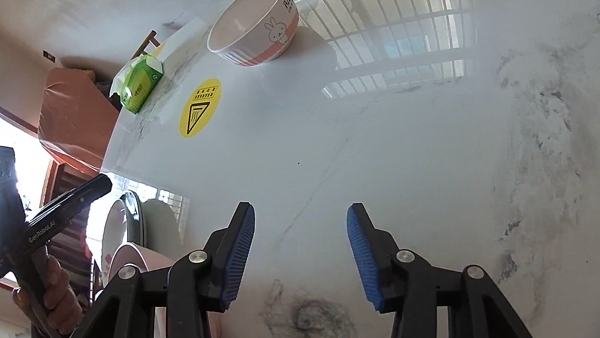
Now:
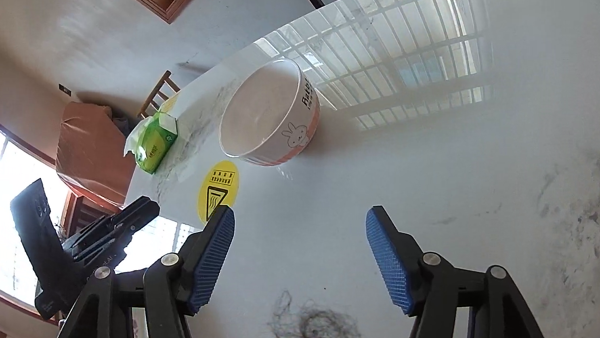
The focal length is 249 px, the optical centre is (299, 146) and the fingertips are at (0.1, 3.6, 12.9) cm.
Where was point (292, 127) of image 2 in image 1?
[273, 21]
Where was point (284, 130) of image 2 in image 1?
[266, 23]
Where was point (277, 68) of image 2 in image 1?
out of view
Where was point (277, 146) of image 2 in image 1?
[259, 38]
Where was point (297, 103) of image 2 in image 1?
[279, 3]
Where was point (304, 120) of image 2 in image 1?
[284, 19]
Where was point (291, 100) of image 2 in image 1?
[274, 1]
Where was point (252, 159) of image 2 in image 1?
[236, 53]
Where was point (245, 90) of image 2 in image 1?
[234, 9]
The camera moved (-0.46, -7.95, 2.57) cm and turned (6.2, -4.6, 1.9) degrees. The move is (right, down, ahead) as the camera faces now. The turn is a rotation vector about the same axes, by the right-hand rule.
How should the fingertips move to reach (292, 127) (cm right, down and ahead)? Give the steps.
Match in image 1: (273, 21)
Lens distortion: too large to triangulate
Estimated depth ≈ 20.8 cm
Right of the camera = (x - centre x) · depth / focal length = (292 - 299) · 20.8 / 249 = -0.6 cm
Down from the camera = (y - centre y) · depth / focal length = (127 - 146) · 20.8 / 249 = -1.6 cm
Offset = (right, down, depth) - fingertips = (-0.6, -1.6, 20.8) - (0.1, 3.6, 12.9) = (-0.7, -5.2, 7.9) cm
Is that point where the fingertips would close? no
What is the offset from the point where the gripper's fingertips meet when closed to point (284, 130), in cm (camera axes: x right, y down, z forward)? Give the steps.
Match in image 1: (266, 23)
Lens distortion: too large to triangulate
Estimated depth ≈ 20.4 cm
Right of the camera = (x - centre x) · depth / focal length = (284 - 299) · 20.4 / 249 = -1.2 cm
Down from the camera = (y - centre y) · depth / focal length = (130 - 146) · 20.4 / 249 = -1.3 cm
Offset = (right, down, depth) - fingertips = (-1.2, -1.3, 20.4) - (0.1, 3.6, 12.9) = (-1.3, -4.9, 7.5) cm
Is that point where the fingertips would close? no
